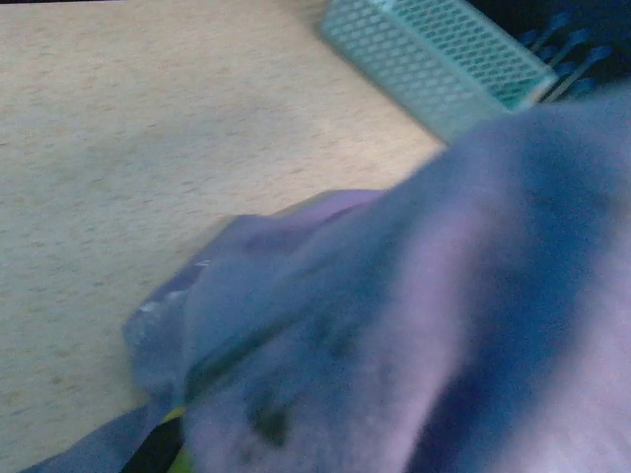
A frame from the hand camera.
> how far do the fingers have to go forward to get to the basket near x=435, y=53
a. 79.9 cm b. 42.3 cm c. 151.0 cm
b. 42.3 cm
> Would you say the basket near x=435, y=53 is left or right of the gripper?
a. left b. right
b. right
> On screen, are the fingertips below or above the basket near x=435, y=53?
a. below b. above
a. below
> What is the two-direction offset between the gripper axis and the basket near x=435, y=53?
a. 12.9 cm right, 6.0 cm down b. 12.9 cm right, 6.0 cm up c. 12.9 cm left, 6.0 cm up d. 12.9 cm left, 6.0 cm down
b. 12.9 cm right, 6.0 cm up
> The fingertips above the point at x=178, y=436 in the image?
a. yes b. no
a. yes
